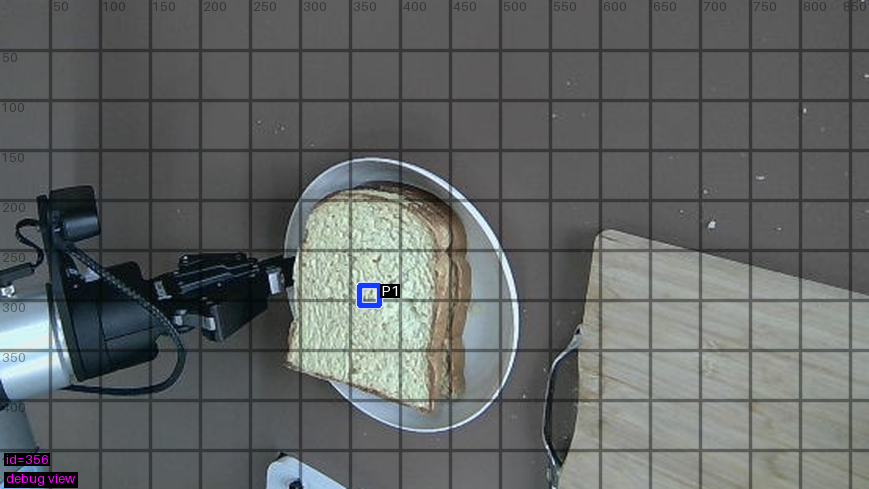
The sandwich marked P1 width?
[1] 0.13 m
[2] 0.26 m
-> 1
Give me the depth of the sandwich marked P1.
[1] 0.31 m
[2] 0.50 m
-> 2
